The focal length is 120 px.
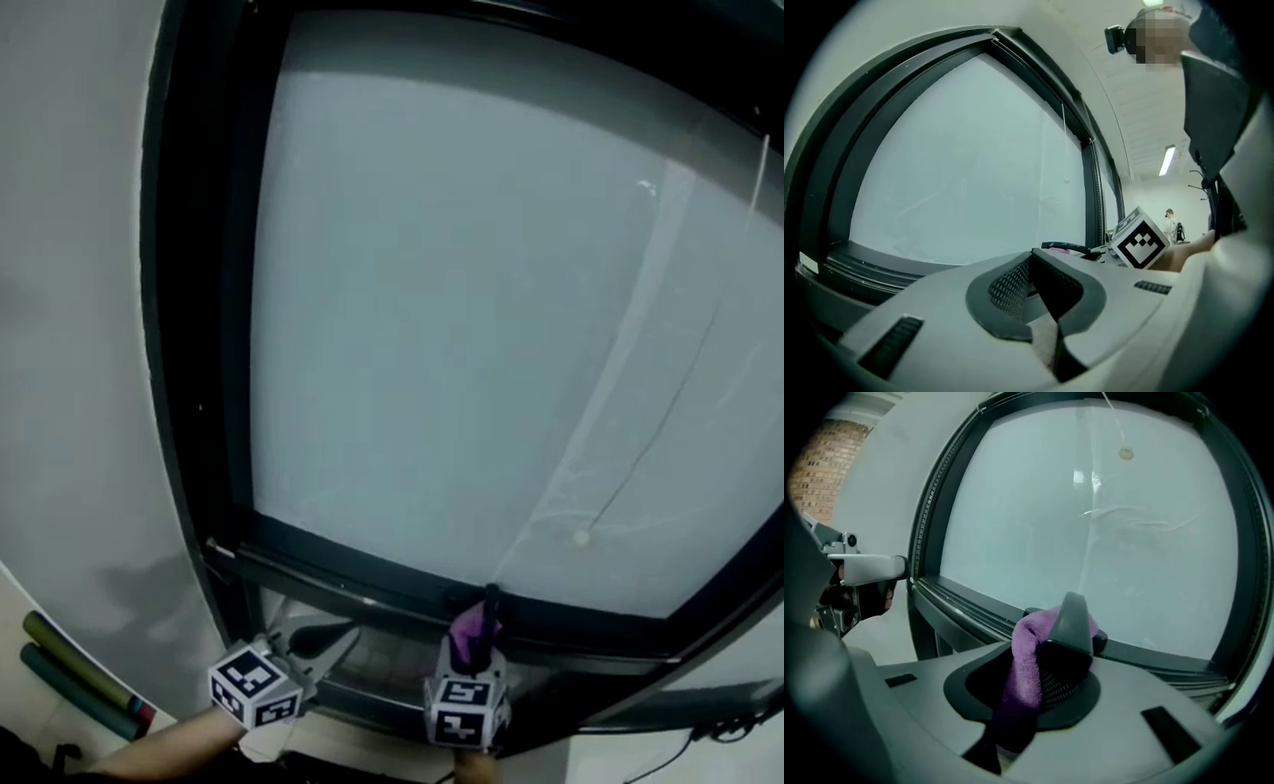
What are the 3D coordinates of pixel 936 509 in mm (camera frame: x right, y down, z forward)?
(-274, -230, 245)

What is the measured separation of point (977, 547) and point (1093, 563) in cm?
23.4

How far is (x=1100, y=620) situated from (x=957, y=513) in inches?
16.79

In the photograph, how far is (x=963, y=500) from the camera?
0.26m

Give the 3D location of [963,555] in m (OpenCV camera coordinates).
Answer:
(-0.168, -0.081, 0.263)

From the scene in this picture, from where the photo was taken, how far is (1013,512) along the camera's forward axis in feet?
0.66

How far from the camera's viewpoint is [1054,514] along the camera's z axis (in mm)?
173

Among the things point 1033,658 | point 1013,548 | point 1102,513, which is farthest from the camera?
point 1013,548

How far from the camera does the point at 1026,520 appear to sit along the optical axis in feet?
0.63

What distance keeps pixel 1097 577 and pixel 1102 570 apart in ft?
0.04

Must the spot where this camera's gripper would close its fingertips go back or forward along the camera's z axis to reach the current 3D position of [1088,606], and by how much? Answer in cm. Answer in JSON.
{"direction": "forward", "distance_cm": 5.5}

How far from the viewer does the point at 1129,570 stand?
13.8 centimetres

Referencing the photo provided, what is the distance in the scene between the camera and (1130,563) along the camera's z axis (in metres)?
0.14

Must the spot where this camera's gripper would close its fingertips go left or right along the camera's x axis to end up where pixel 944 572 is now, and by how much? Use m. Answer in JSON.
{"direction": "left", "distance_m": 0.246}

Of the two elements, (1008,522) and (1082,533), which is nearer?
(1082,533)

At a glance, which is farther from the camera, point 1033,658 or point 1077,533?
point 1077,533

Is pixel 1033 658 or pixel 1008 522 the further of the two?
pixel 1008 522

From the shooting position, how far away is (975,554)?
246 millimetres

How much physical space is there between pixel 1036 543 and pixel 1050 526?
1.44 inches

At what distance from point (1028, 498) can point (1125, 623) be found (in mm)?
268

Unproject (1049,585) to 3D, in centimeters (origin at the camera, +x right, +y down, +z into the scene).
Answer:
(3.1, -0.4, 18.4)

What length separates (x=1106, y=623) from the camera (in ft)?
0.50

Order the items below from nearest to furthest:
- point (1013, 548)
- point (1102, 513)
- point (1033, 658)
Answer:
point (1033, 658), point (1102, 513), point (1013, 548)

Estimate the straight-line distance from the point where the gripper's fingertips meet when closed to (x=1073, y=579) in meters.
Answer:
0.12

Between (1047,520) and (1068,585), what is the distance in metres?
0.11

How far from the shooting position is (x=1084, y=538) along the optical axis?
0.521ft

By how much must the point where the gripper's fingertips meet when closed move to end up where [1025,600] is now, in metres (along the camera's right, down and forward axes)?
(-0.001, -0.030, 0.094)
